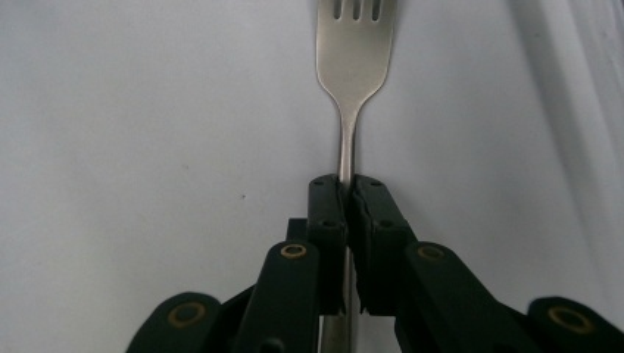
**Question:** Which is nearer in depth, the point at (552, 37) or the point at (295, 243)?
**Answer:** The point at (295, 243).

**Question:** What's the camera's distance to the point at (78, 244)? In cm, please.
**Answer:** 11.1 cm.

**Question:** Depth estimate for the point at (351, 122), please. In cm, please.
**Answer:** 10.2 cm.

